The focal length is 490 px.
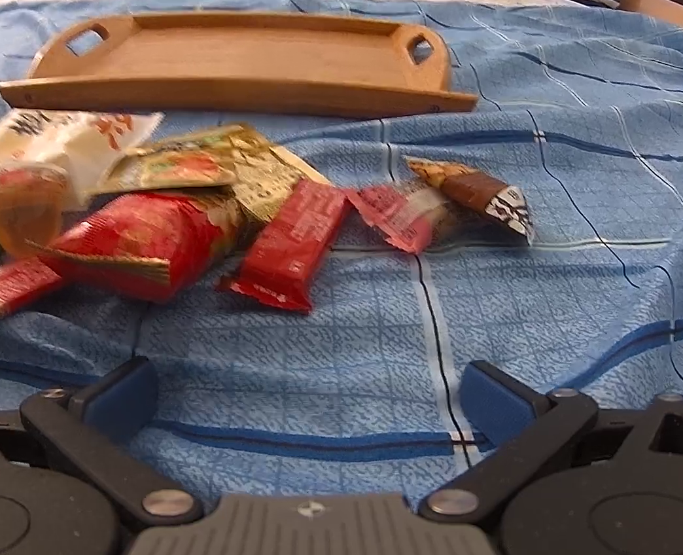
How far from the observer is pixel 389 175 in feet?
0.894

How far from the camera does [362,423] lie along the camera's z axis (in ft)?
0.489

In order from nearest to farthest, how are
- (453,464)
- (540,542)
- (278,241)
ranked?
(540,542), (453,464), (278,241)

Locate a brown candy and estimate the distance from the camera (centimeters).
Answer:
[476,194], 21.6 centimeters

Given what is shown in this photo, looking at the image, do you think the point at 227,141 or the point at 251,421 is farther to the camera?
the point at 227,141

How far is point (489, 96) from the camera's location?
1.305 feet

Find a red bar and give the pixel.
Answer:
[296,243]

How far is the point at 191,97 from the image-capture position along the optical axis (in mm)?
323

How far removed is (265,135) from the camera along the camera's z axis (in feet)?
1.002

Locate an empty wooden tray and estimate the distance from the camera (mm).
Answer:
(241,92), 322 mm

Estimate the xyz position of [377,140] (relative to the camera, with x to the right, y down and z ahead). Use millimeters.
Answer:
(23, -86, 299)

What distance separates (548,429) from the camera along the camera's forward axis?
76 millimetres

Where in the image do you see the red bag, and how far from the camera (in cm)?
(149, 239), 15.3 cm

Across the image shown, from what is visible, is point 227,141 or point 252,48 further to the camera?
point 252,48

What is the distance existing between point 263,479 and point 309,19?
0.515 metres

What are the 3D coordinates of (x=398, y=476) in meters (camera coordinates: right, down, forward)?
(0.017, 0.058, 0.134)

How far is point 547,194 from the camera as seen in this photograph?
0.270 meters

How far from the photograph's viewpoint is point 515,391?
0.108 meters

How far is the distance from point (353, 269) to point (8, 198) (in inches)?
6.44

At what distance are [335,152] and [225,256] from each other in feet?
0.372

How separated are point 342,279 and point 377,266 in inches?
0.68
